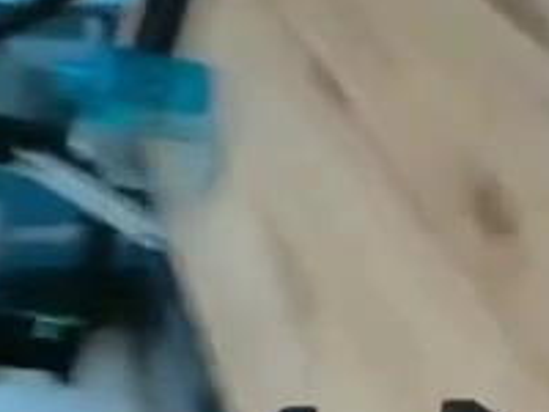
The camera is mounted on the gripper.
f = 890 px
- Which one is deeper in the image, the spot at pixel (358, 221) or the spot at pixel (113, 177)?
= spot at pixel (113, 177)
- the camera and the spot at pixel (498, 267) less than 20 centimetres apart?
= no
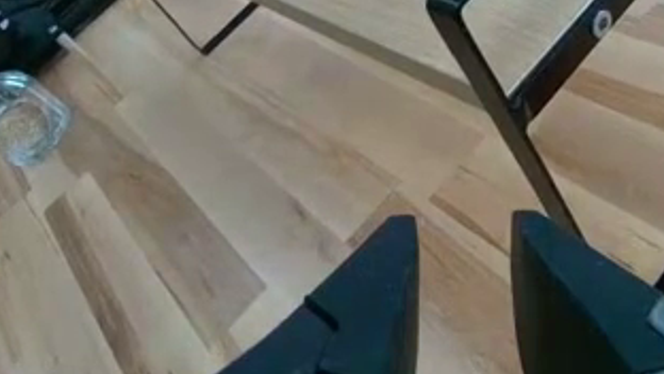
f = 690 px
- Which one is deeper in the image, the spot at pixel (407, 58) or the spot at pixel (586, 66)?
= spot at pixel (586, 66)
- the camera and the spot at pixel (335, 334) less than 3.5 centimetres apart?
= no
